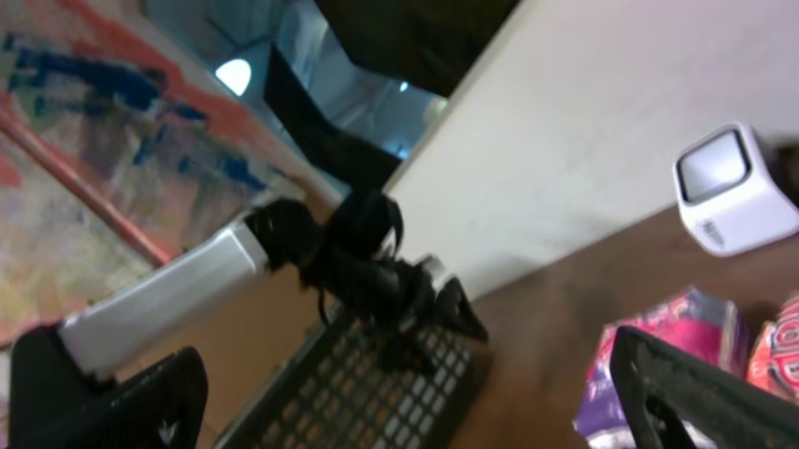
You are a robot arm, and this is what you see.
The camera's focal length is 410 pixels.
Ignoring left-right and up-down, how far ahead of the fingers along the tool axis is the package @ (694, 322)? 18.5 cm
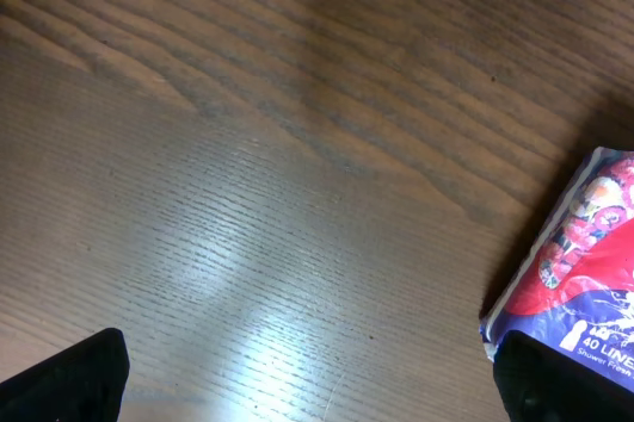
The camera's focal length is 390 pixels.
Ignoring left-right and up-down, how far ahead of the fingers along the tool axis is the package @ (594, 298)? 6.9 cm
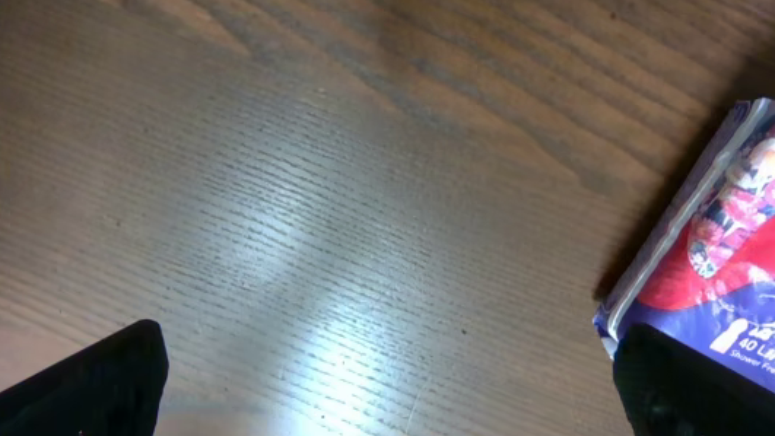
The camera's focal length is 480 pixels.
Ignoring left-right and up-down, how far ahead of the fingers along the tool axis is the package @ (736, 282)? 7.2 cm
